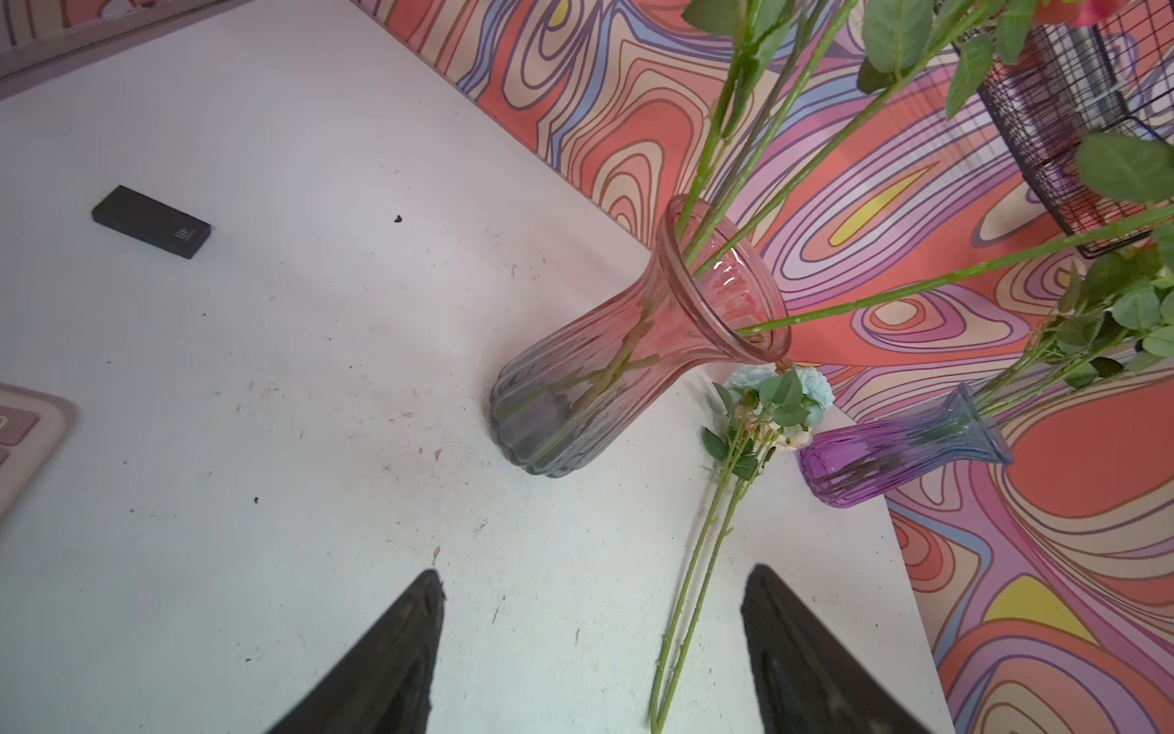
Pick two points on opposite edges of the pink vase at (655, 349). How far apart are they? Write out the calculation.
True size ≈ 21.6 cm
Edges: (532, 473), (754, 251)
Size in the image = √((754 - 532)² + (473 - 251)²) = 314 px
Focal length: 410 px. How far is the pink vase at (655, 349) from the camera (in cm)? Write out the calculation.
Depth = focal length × true size / size in the image = 410 × 21.6 / 314 = 28.2 cm
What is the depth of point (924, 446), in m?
0.528
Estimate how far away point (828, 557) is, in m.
0.568
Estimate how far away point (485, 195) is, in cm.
45.7
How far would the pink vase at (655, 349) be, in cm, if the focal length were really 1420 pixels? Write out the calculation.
Depth = focal length × true size / size in the image = 1420 × 21.6 / 314 = 97.7 cm
